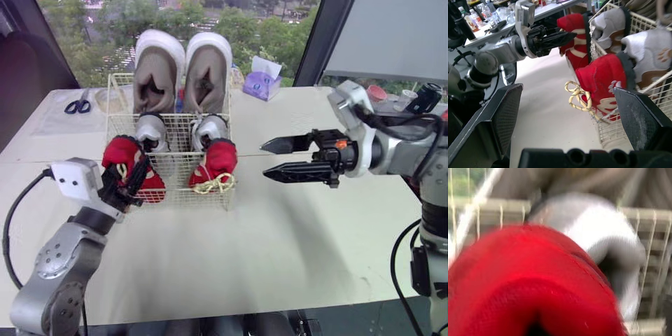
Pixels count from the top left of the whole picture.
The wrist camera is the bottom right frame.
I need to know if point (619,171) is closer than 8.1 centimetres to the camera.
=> no
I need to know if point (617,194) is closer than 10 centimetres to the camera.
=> no
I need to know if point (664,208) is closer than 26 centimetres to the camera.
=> yes
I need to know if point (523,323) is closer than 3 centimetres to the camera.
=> no
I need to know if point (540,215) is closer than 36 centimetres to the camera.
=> yes
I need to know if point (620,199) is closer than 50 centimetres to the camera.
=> yes
